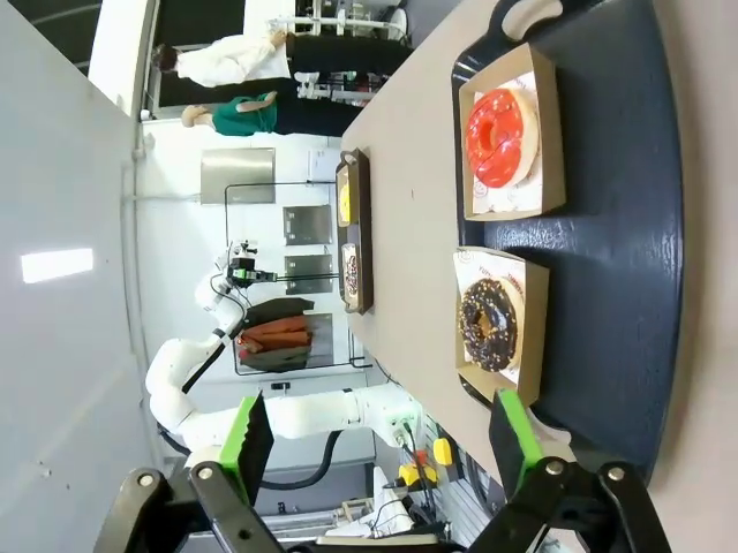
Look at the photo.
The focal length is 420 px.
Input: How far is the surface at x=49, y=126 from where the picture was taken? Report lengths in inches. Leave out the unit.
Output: 84
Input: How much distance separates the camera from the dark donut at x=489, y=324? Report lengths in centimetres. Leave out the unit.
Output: 39
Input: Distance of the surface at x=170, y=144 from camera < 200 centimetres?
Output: no
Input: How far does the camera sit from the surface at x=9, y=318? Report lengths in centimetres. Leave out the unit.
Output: 173
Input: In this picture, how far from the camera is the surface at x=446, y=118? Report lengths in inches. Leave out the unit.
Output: 21
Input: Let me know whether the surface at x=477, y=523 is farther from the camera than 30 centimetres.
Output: yes
